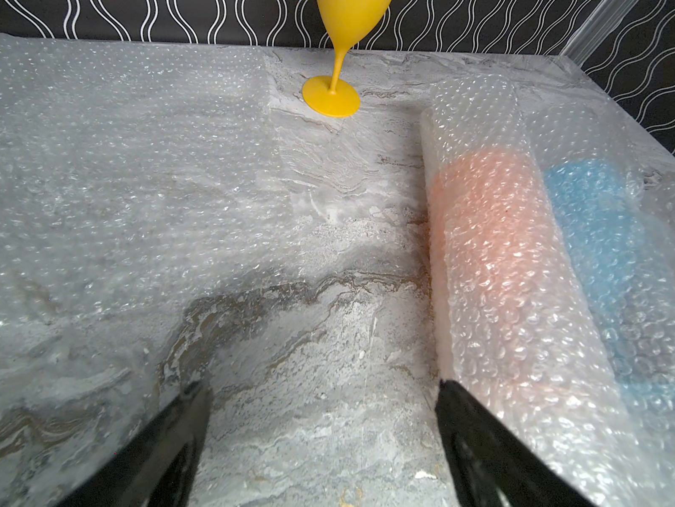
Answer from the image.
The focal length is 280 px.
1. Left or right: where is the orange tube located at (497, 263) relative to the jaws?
right
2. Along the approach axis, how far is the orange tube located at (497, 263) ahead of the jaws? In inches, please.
around 4.3 in
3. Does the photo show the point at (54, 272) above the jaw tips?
yes
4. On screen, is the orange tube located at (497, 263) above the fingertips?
yes
